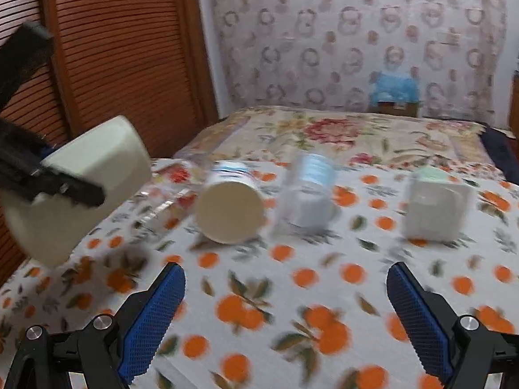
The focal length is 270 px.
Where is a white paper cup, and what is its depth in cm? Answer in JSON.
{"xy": [229, 210], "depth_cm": 25.4}
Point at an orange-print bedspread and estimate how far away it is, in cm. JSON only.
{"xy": [286, 356], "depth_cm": 16.7}
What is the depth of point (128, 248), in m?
0.279
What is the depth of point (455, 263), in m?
0.210
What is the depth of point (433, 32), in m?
1.503
